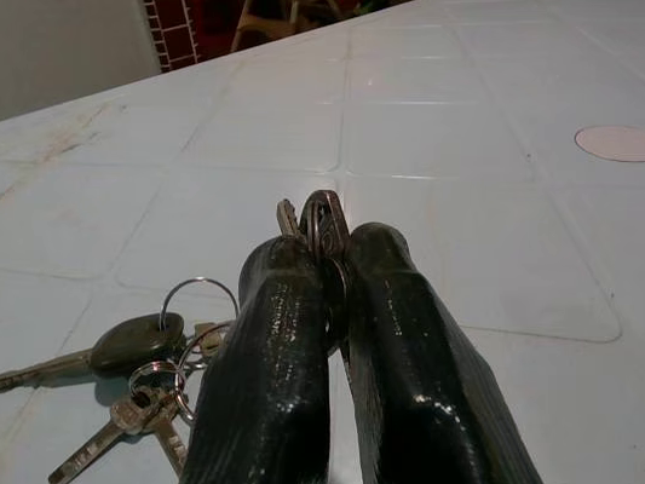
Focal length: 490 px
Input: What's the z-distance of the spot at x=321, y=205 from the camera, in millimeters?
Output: 107 mm
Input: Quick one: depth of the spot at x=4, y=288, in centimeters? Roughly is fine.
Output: 22 cm
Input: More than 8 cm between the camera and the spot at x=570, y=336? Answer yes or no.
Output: yes
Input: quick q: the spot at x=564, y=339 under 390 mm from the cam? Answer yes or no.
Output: yes
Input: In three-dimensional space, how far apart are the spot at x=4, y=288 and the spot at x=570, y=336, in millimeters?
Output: 241 mm
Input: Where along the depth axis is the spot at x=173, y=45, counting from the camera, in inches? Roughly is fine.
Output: 32 in
